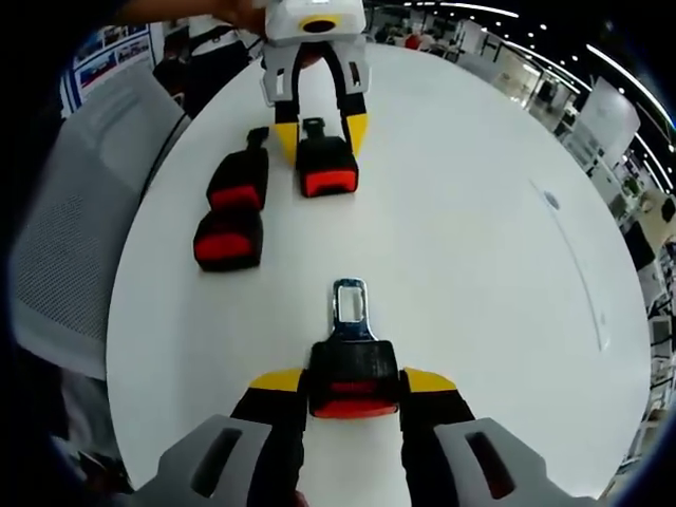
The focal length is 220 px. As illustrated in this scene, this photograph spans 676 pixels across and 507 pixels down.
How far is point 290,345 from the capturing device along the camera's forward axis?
141 millimetres

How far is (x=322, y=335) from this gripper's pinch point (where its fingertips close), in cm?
3.0

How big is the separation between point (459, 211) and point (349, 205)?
11.6 centimetres

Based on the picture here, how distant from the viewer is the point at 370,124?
10.95 inches

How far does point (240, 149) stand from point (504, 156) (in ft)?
1.38

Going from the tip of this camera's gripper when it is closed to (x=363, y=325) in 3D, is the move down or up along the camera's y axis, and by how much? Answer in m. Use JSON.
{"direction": "up", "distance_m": 0.020}

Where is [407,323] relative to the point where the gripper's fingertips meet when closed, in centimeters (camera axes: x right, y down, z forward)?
(4.1, -1.7, 2.8)

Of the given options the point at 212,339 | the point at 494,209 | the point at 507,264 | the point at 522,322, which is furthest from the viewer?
the point at 494,209

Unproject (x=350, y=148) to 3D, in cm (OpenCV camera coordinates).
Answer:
(0.5, -11.1, 19.9)

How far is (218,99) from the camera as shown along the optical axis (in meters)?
0.34

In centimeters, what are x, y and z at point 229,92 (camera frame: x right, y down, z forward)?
(-26.9, -39.6, 35.9)

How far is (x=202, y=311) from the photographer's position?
14.5 cm

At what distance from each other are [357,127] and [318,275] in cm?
14.9

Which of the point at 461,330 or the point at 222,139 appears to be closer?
the point at 461,330

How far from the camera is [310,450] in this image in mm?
107

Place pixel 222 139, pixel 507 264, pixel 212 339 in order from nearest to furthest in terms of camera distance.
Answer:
pixel 212 339 → pixel 507 264 → pixel 222 139

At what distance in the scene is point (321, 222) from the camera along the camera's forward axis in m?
0.19

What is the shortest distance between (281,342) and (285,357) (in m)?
0.01

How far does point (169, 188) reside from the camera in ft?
0.67

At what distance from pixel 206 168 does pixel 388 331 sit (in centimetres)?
26.8

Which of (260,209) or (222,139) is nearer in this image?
(260,209)

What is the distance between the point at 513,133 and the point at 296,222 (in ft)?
1.90

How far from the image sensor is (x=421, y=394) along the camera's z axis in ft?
0.25

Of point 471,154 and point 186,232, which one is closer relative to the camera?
point 186,232

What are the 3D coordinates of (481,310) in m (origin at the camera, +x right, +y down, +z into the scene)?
(0.114, 0.040, 0.160)

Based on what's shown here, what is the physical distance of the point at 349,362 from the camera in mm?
109

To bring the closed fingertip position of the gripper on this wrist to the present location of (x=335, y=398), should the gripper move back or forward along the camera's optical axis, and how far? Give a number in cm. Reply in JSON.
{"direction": "back", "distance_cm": 2.6}
